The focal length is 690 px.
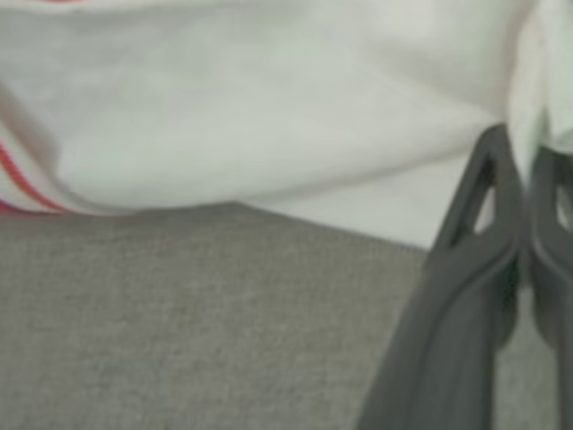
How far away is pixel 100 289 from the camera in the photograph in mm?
175

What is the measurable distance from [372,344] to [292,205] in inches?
1.40

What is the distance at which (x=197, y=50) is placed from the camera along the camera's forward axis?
0.480 feet

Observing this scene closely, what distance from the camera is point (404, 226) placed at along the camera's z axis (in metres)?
0.134

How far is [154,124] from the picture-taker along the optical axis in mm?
157

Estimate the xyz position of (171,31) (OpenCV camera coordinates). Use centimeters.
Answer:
(-2.3, -3.7, 14.6)

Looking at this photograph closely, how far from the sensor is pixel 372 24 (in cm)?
12.4

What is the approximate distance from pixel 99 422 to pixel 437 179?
0.277 ft

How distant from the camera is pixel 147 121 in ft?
0.518

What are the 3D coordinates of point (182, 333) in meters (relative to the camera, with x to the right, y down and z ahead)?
(-0.020, 0.023, 0.157)

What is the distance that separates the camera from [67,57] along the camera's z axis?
0.156 m

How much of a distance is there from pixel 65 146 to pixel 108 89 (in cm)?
1.8

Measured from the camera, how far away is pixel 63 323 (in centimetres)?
17.7

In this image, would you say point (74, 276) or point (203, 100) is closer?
point (203, 100)

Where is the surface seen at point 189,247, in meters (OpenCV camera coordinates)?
(-0.020, 0.006, 0.166)

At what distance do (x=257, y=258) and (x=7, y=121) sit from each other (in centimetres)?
6.2

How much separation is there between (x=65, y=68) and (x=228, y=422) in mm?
79

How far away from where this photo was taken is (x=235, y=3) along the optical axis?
0.450 feet

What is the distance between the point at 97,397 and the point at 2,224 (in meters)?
0.062
